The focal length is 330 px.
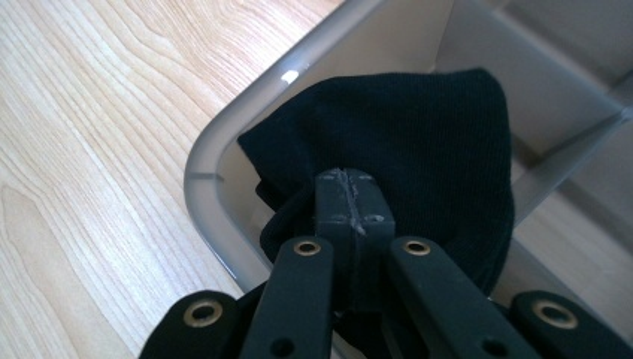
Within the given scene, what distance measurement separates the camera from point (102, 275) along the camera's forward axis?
0.562 feet

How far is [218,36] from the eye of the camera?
0.196m

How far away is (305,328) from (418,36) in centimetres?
12.3

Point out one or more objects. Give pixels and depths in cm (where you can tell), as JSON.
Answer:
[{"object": "grey divided bin", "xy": [224, 135], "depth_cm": 9.1}, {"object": "black knit cloth", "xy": [417, 127]}]

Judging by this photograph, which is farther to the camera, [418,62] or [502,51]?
[418,62]

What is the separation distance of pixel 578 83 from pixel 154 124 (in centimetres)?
20.1

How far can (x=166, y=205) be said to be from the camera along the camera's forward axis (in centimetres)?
17.6

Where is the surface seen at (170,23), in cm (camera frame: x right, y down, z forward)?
(-9.1, -9.8, 20.3)

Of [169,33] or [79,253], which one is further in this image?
[169,33]

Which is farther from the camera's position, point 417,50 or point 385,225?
point 417,50

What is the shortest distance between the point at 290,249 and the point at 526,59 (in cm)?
11.9

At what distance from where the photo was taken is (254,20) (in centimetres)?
19.6

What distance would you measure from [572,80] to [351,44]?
0.271ft

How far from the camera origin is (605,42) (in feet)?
0.511

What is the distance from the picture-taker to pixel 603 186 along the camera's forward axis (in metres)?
0.139

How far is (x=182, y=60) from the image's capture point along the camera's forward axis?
19.5 cm

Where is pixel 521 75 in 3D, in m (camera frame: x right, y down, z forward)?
(0.084, -0.042, 0.131)

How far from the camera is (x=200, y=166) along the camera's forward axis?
3.54 inches
